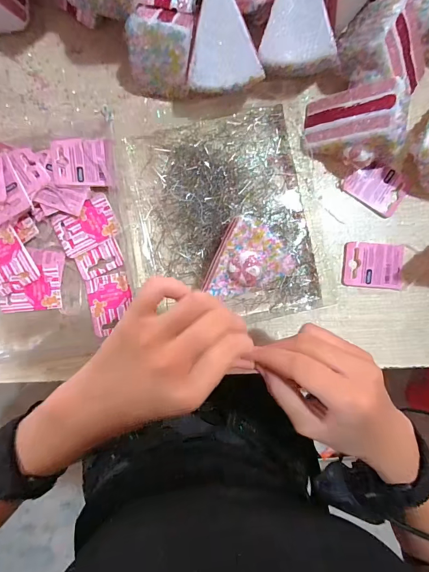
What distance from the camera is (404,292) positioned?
346 mm

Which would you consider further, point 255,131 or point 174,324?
point 255,131

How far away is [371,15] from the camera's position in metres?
0.287

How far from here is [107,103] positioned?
335 mm

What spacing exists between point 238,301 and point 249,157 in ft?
0.476

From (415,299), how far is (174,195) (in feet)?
0.885

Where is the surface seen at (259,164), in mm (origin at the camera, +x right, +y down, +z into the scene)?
(45, -122, 339)

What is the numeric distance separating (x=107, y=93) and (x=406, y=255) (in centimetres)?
34.3

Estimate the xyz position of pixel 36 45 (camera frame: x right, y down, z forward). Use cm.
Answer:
(-17.6, -23.7, 33.1)

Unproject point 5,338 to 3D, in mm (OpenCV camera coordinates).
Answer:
(-215, 54, 345)

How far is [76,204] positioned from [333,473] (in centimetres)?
33.3

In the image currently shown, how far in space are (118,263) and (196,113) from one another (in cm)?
16.8

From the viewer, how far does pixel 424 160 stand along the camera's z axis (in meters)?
0.297

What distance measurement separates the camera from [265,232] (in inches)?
11.24

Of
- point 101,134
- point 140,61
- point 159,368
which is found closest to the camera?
point 159,368

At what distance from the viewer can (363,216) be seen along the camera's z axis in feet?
1.124

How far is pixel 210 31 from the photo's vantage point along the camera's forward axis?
0.895ft

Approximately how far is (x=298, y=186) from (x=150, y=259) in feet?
0.545

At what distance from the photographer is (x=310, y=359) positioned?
22.9 cm

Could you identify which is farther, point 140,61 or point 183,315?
point 140,61

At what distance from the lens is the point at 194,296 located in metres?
0.219

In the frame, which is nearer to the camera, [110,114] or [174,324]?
[174,324]

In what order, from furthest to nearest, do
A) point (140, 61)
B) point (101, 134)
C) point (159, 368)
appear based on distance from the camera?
point (101, 134) > point (140, 61) > point (159, 368)
